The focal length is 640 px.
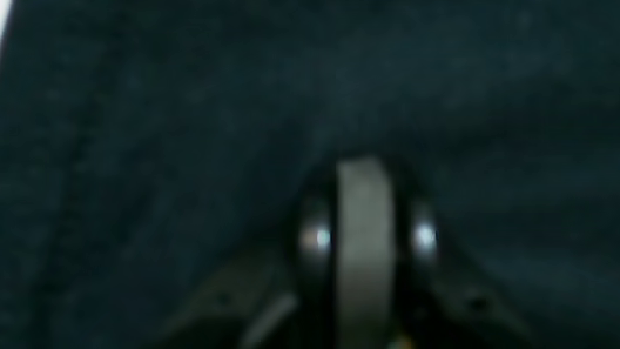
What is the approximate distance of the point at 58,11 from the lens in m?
0.12

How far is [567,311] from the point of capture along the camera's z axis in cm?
13.2

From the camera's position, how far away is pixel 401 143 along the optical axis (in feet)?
0.44

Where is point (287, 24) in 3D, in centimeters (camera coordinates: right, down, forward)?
(-0.4, -3.0, 13.3)

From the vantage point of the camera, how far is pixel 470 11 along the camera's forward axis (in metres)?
0.14

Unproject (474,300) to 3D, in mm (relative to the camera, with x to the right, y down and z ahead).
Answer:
(23, 18, 86)

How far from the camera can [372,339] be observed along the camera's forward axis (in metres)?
0.10

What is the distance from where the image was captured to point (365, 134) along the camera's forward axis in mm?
132

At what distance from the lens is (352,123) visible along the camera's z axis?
13.2 centimetres

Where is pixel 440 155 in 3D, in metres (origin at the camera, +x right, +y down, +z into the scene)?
(0.028, -0.004, 0.134)

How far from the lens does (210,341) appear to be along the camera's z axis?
0.08 metres

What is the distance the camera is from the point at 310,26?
13.4 cm
